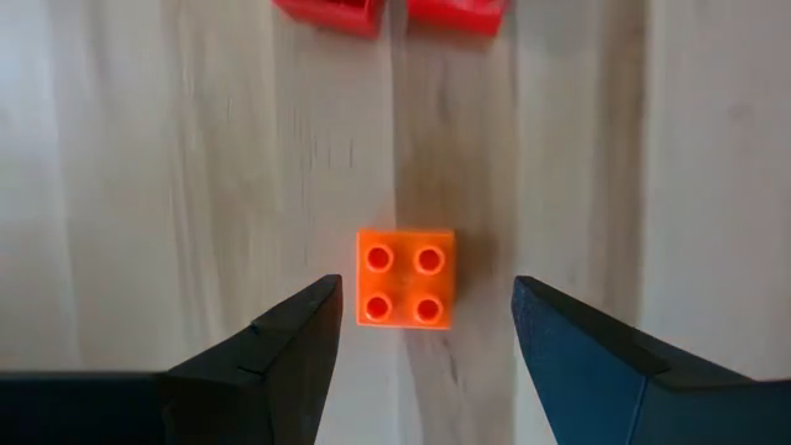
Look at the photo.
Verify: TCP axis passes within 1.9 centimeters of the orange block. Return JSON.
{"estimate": true}

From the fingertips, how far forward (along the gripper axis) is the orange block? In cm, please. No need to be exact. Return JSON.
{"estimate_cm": 2}

